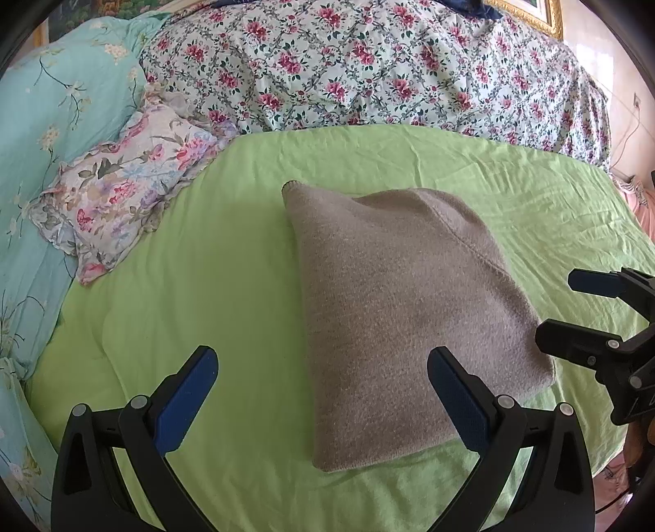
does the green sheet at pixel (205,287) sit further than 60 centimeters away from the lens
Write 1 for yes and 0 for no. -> 0
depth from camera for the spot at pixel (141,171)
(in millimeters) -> Roughly 352 millimeters.
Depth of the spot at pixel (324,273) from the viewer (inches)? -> Roughly 8.3 inches.
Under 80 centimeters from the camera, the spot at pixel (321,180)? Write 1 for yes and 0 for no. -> 1
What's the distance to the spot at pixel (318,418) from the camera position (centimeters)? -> Roughly 16.5 centimeters.
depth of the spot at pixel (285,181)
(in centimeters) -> Roughly 40.3 centimeters.
